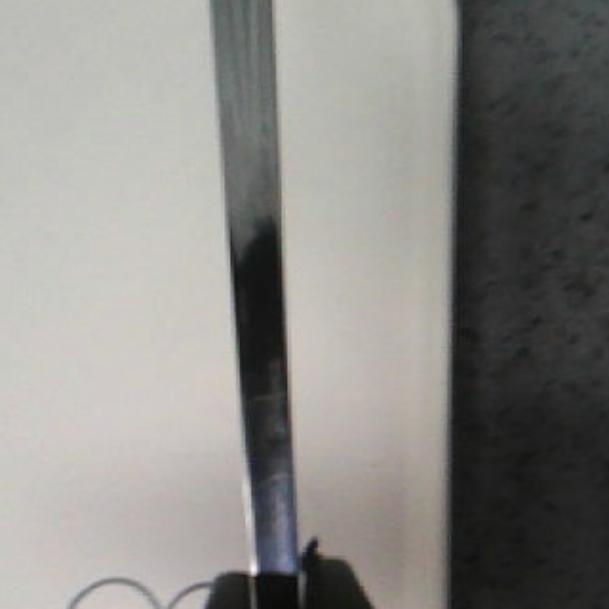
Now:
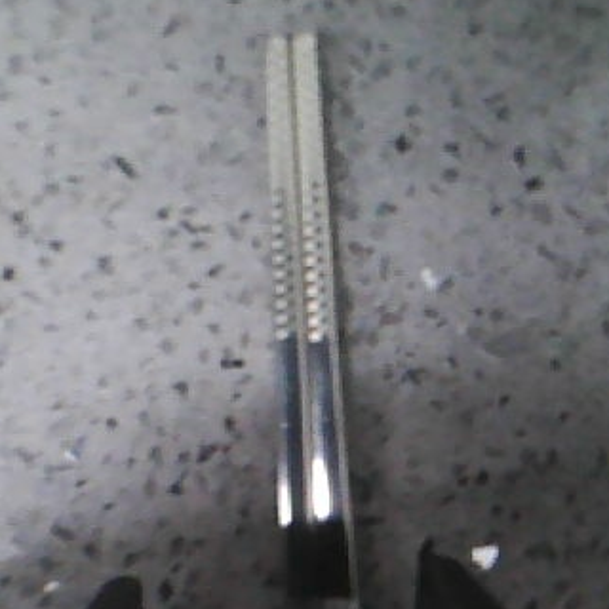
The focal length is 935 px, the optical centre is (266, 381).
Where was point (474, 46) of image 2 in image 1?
out of view
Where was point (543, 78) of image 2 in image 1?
out of view
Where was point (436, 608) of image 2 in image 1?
on the gripper
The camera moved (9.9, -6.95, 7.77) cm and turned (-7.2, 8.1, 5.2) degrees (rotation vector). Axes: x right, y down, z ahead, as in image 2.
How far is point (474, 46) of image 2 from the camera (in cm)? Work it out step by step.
Same point in image 1: out of view, so can't triangulate
Estimated depth ≈ 12.6 cm
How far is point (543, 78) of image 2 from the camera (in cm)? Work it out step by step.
Same point in image 1: out of view, so can't triangulate
Estimated depth ≈ 12.6 cm
